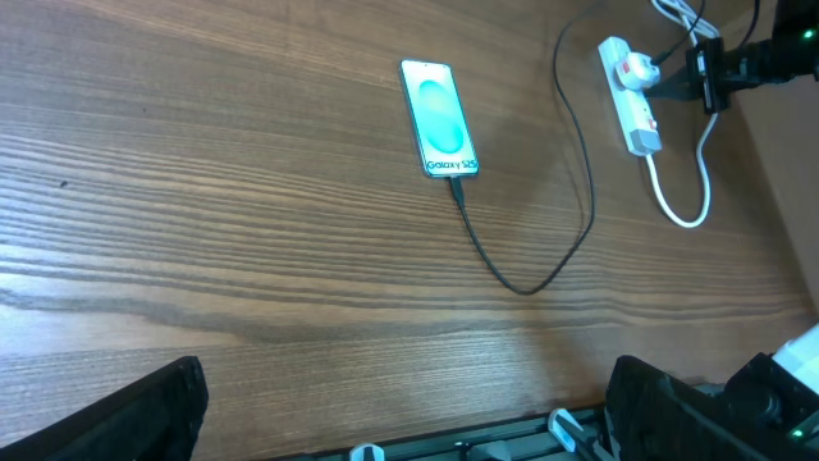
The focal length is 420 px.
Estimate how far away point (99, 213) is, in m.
0.301
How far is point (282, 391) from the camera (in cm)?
32.0
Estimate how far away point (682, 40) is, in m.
0.773
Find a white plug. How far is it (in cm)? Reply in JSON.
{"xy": [637, 72], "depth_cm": 62.0}
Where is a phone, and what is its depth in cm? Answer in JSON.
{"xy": [439, 121], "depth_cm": 47.1}
